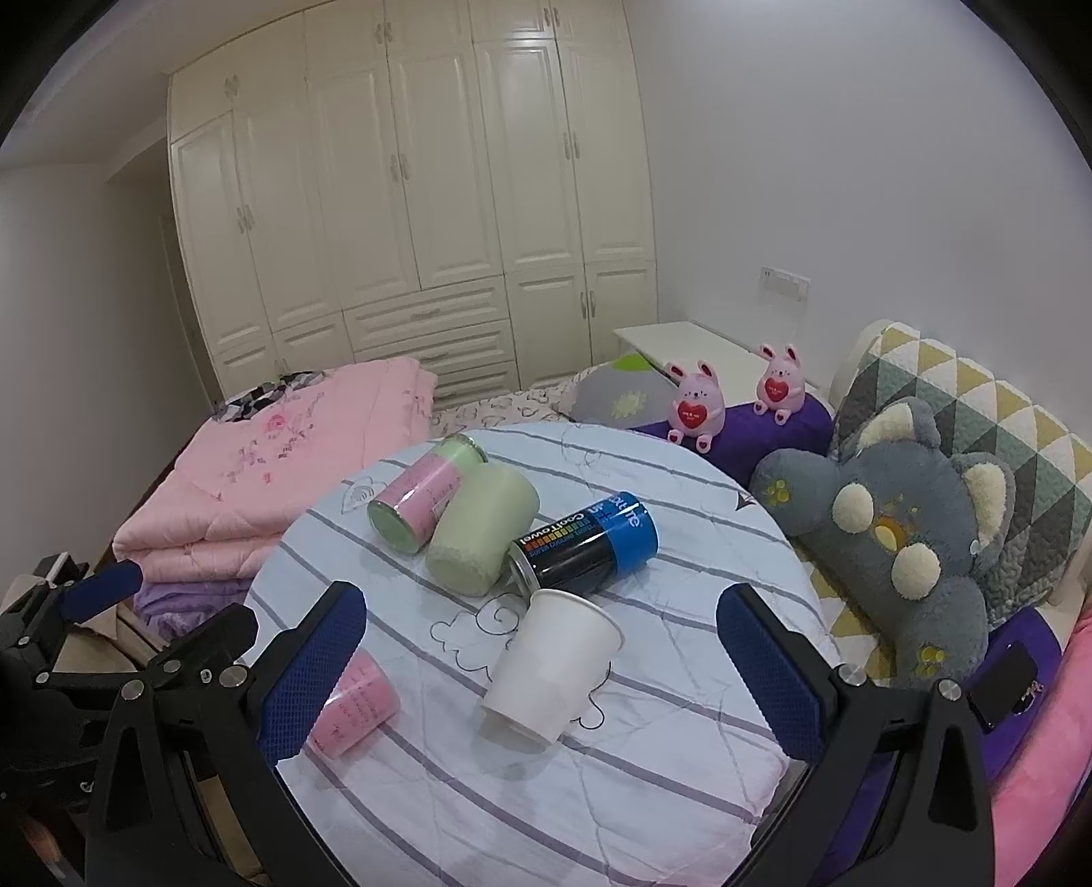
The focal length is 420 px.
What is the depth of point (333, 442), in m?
1.00
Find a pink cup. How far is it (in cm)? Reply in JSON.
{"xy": [362, 700], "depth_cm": 22.5}
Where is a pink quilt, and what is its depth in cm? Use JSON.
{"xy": [240, 482], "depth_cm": 85.9}
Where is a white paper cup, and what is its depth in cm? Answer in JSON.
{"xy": [566, 638], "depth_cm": 24.0}
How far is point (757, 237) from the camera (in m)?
1.17
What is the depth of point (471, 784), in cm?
20.9
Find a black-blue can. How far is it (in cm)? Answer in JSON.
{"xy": [578, 553], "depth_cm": 31.1}
